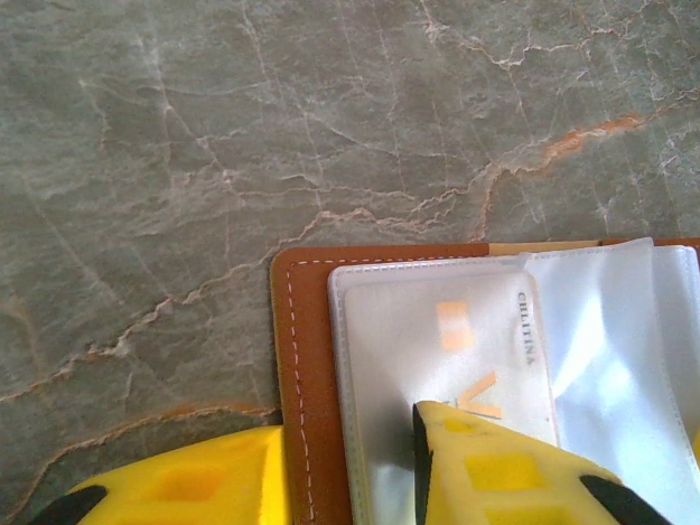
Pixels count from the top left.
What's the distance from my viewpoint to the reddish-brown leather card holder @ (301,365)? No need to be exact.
0.09 m
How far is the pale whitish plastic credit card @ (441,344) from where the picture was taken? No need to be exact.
0.10 m
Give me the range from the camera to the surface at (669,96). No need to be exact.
0.16 m
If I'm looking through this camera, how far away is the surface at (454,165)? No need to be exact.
0.12 m
